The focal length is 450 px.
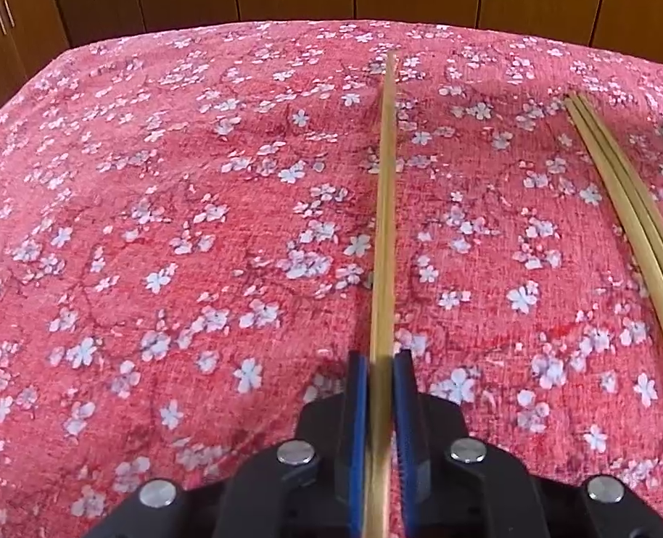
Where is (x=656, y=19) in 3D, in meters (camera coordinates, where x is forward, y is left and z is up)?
(0.933, -0.976, 0.771)

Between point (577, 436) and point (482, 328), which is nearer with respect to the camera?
point (577, 436)

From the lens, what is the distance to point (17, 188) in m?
0.197

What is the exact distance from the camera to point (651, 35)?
984 millimetres

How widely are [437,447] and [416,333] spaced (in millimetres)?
57

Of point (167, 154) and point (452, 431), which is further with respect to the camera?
point (167, 154)

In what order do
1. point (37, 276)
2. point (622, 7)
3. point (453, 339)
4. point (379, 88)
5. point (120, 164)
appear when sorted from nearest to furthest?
point (453, 339) → point (37, 276) → point (120, 164) → point (379, 88) → point (622, 7)

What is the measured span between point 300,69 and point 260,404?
0.189 meters

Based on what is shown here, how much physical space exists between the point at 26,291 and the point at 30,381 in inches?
1.70

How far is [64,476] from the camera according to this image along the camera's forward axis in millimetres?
109

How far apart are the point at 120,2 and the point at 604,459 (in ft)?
5.565

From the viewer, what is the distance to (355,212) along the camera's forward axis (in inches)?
6.51

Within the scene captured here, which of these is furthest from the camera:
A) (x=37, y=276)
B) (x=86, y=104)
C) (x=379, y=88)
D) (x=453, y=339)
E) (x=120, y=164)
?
(x=86, y=104)

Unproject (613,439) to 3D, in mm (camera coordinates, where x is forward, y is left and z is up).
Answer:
(105, -81, -51)

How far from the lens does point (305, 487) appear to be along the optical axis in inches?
2.80

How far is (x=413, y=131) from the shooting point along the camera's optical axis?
0.194 m

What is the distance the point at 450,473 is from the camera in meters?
0.071

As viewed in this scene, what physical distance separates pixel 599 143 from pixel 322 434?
18.5cm

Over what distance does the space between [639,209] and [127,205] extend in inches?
8.55

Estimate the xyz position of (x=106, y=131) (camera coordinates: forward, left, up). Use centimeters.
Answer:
(21.8, 12.7, 7.4)

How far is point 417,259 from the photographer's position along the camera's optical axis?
15.0 centimetres

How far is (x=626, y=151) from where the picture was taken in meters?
0.182

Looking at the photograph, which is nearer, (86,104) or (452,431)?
(452,431)
